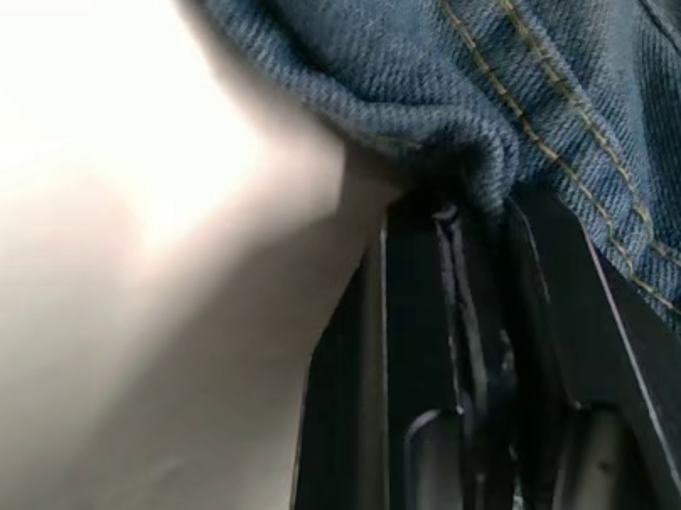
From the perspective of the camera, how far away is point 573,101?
8.7 centimetres

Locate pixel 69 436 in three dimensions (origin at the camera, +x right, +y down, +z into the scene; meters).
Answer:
(-0.028, 0.019, 0.074)

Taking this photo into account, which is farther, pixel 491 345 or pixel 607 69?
pixel 607 69

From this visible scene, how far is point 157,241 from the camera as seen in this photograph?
0.078 metres

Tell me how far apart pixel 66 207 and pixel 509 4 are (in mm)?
61

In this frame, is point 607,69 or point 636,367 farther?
point 607,69

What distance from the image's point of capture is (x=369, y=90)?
7.6 cm

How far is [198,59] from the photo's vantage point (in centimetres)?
7.7

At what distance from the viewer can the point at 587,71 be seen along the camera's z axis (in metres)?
0.090

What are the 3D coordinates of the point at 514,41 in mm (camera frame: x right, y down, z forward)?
(24, -29, 87)

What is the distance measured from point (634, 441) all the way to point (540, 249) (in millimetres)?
21

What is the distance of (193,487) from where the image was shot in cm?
8.1

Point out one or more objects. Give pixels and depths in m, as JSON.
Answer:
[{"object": "pale tabletop", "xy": [63, 302], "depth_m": 0.073}]

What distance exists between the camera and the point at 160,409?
7.9cm

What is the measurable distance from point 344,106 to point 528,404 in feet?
0.125

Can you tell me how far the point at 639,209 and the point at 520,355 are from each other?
0.043 meters

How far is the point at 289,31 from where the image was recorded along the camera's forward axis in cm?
7.5
